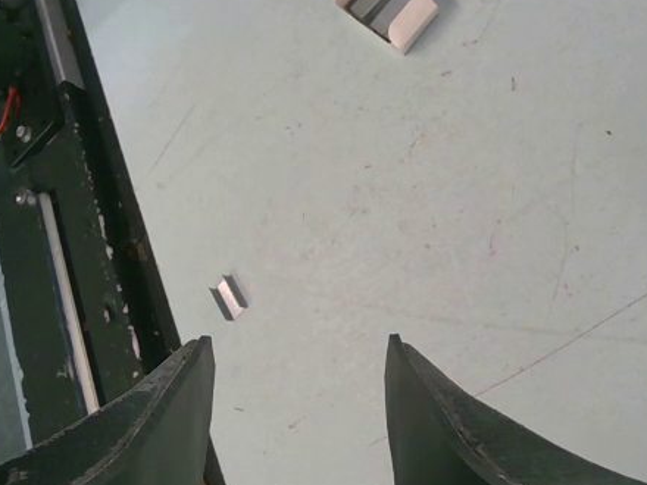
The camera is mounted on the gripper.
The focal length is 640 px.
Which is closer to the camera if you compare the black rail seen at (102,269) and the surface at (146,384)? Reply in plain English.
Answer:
The surface at (146,384).
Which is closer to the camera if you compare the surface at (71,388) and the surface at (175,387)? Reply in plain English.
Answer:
The surface at (175,387).
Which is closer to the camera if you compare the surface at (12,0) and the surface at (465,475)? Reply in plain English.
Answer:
The surface at (465,475).
